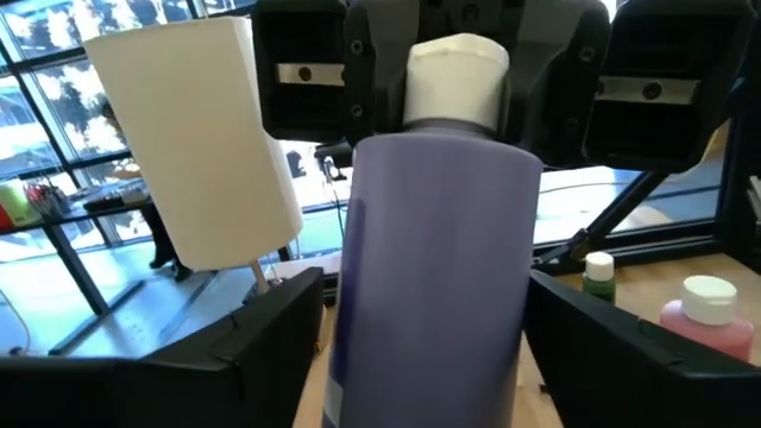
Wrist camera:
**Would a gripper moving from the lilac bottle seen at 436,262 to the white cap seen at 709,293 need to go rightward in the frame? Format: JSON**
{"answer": "yes"}

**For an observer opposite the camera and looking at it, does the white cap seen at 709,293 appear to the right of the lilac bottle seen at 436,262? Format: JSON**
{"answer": "no"}

